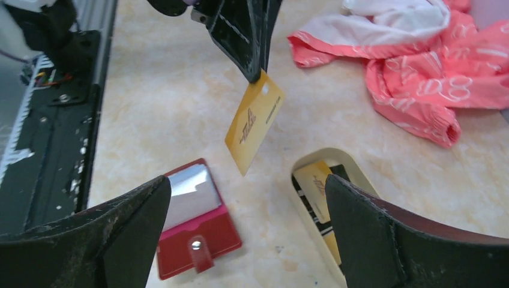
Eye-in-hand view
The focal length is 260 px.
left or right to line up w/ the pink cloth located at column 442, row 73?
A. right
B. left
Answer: A
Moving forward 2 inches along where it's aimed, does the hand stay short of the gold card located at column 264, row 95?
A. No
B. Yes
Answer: B
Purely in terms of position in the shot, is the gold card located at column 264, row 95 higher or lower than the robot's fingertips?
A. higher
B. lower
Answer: A
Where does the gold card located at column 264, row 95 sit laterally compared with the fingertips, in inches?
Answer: right 0.5 inches
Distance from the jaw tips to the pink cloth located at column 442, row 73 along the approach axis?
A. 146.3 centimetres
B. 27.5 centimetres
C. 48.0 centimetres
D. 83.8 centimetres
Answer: B
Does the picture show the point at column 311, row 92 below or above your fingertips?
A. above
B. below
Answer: A
